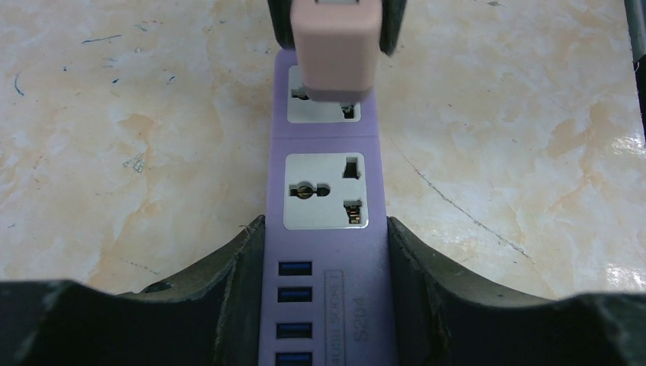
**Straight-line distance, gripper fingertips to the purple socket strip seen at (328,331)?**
47 mm.

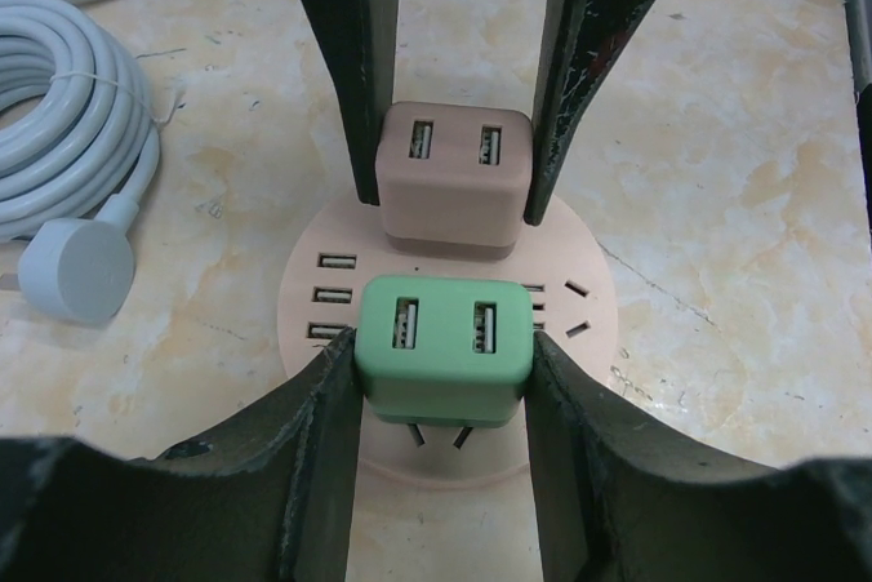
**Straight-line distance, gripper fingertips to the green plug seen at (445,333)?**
26 mm.

